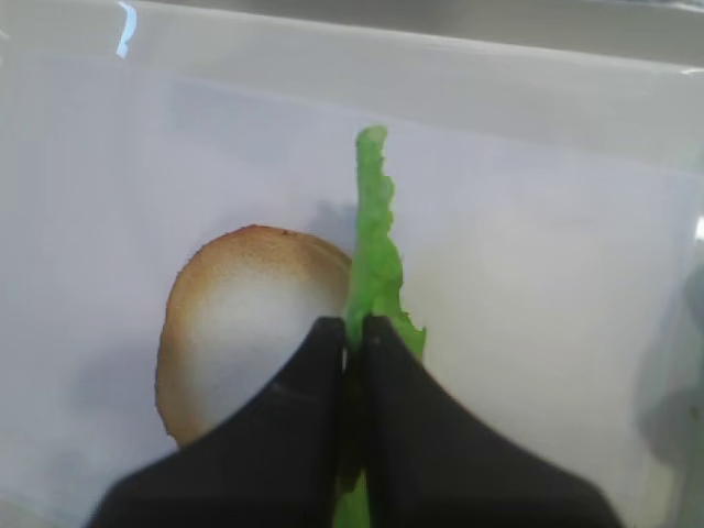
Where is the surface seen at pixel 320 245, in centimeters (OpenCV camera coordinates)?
(-1.3, -0.1, 20.4)

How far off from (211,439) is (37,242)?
0.735 feet

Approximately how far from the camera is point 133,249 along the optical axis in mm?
240

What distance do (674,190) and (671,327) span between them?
4.9cm

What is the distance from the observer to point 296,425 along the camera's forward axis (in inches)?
2.87

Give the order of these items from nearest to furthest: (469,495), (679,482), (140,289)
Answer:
(469,495) → (679,482) → (140,289)

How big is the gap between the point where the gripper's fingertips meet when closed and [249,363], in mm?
92

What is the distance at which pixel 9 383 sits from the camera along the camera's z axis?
9.69 inches

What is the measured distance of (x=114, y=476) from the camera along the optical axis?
230mm

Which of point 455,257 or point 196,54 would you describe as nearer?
point 455,257

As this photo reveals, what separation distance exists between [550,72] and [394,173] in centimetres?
7.2

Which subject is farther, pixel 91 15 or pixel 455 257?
pixel 91 15

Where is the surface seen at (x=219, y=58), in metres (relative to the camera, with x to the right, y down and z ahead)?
(-0.061, -0.084, 0.242)

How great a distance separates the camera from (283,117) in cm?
23.2

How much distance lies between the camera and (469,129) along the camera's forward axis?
0.704ft

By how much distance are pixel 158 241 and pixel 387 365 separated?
0.566 feet

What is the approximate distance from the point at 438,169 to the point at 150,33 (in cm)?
14.9

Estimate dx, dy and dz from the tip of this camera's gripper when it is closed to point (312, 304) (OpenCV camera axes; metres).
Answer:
(-0.015, -0.004, 0.078)

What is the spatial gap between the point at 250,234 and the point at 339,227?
37mm

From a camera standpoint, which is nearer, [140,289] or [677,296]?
[677,296]

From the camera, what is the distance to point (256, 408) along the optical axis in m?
0.08

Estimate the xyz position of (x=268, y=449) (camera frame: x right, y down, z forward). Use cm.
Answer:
(-1.0, 2.4, 6.5)

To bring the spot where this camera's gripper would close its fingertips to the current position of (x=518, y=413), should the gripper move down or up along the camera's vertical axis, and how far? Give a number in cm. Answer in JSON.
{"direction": "down", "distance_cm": 3.6}

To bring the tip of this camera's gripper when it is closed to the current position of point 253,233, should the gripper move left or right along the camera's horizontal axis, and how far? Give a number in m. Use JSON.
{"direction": "left", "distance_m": 0.039}

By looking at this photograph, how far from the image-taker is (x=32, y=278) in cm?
24.9

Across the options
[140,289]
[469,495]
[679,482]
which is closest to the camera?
[469,495]

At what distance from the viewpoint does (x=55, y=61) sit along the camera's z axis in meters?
0.26
